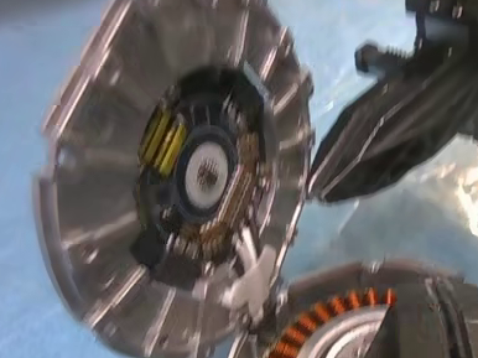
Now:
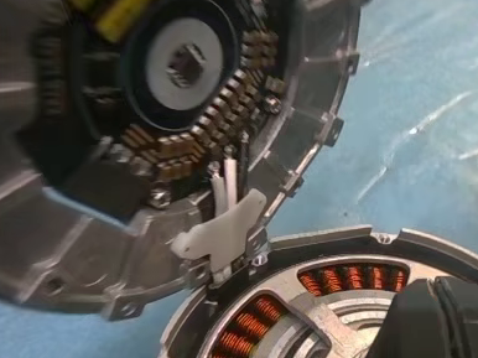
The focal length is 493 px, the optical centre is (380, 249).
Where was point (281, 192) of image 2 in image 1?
[284, 244]
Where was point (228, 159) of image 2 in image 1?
[244, 229]
